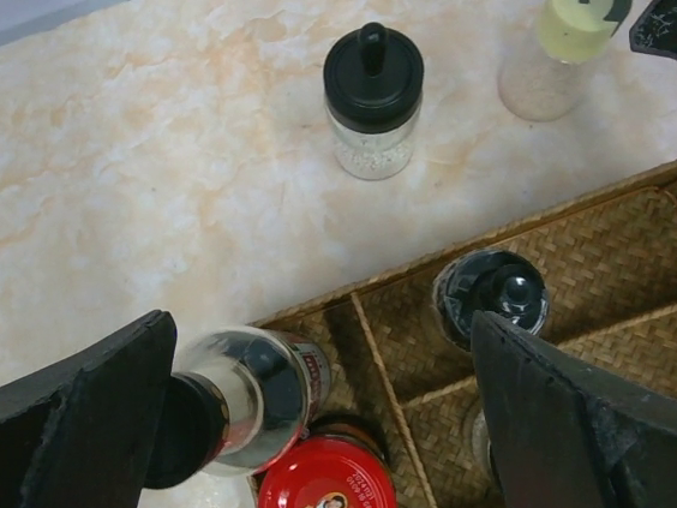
Q1. Where in the image do you see a black-lidded jar, and how far from the camera (in centimetres)?
A1. x=372, y=83, 31.5 centimetres

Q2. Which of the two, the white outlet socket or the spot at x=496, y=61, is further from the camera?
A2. I can't find the white outlet socket in this picture.

